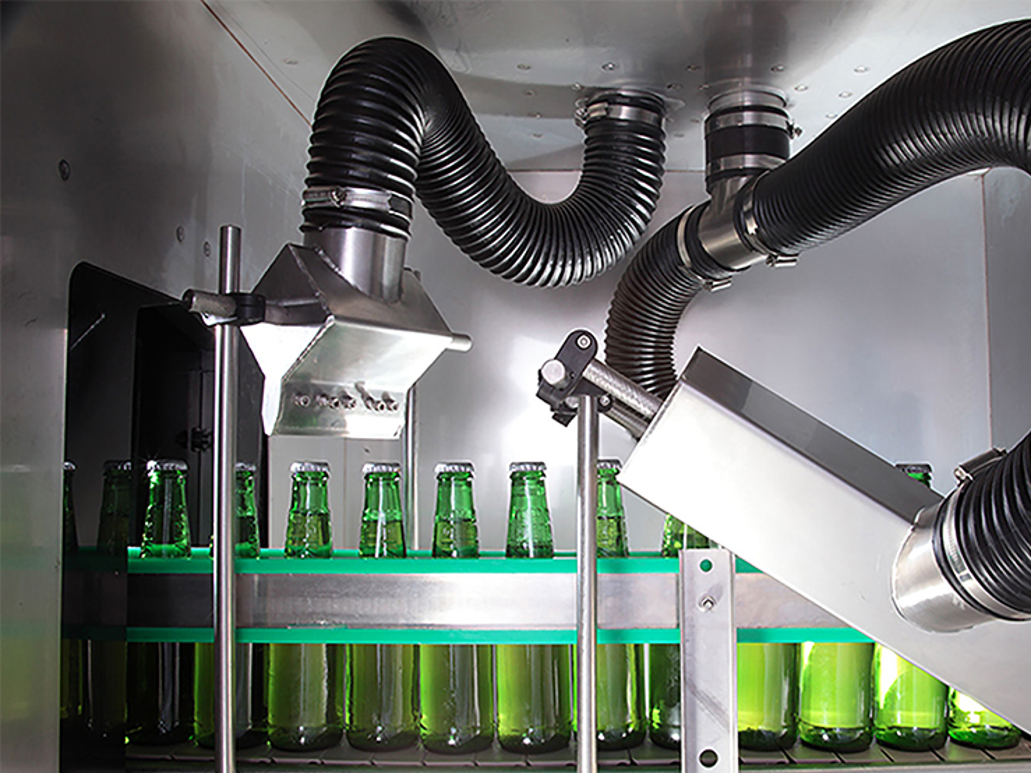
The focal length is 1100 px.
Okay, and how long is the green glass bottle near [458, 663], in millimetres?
254 mm
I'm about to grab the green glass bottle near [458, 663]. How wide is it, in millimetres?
63 mm
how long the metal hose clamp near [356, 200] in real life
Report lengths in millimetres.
79 mm
